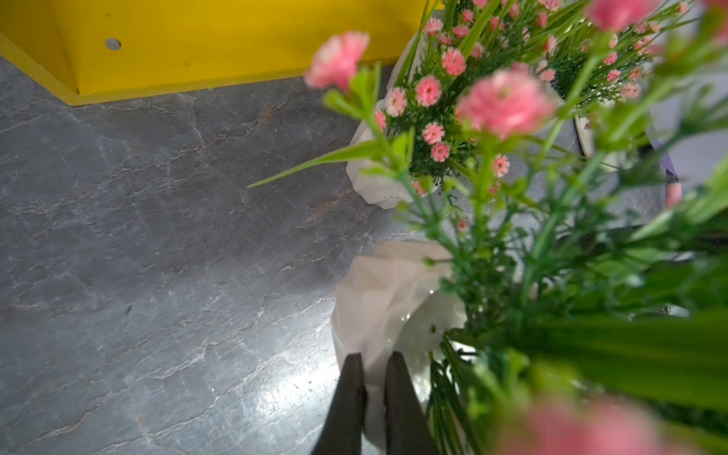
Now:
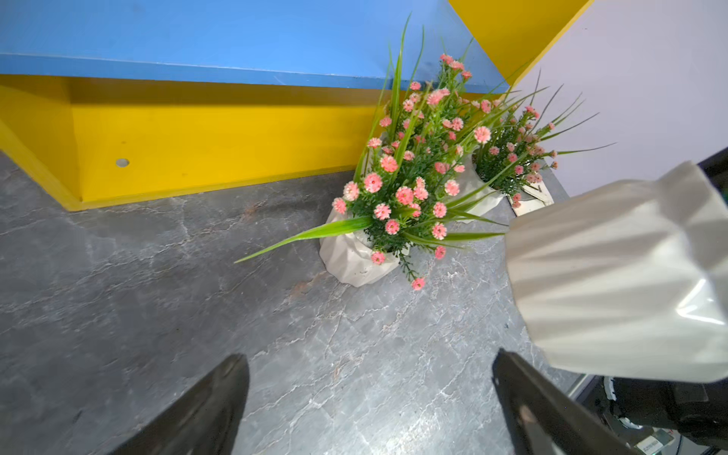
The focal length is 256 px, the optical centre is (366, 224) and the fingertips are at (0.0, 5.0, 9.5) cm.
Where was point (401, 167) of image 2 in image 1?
[466, 68]
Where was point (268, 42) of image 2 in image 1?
out of view
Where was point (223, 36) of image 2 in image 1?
out of view
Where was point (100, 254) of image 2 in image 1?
[114, 158]
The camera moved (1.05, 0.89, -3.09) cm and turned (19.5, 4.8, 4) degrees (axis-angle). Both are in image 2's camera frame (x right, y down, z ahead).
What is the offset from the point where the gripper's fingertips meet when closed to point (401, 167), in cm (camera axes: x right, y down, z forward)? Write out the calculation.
Same point in image 1: (466, 68)
Lens distortion: small
Corrected for the turn = (466, 68) rotated by (-19.5, -4.8, -4) degrees = (424, 168)
Parallax in x = 424 - 401 = 23 px
Pixels from centre = 424 - 366 = 58 px
Depth = (focal length * move right - pixels from centre * move ahead) / parallax = (256 * 1.05 - 58 * (-3.09)) / 23 = (268.8 - (-179.22)) / 23 = 448.02 / 23 = 19.5 cm
Right of the camera ≈ 2.6 cm
Down from the camera ≈ -4.1 cm
Offset = (right, down, depth) - fingertips = (2.6, -4.1, 19.5) - (0.0, 5.0, 9.5) = (2.6, -9.1, 10.0) cm
Between the fingers? no
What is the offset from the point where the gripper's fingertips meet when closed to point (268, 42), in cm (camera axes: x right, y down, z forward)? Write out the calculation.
Same point in image 1: out of view, so can't triangulate
Depth ≈ 20.8 cm
Right of the camera ≈ -8.0 cm
Down from the camera ≈ -13.8 cm
Offset = (right, down, depth) - fingertips = (-8.0, -13.8, 20.8) - (0.0, 5.0, 9.5) = (-8.0, -18.8, 11.3) cm
Between the fingers? no
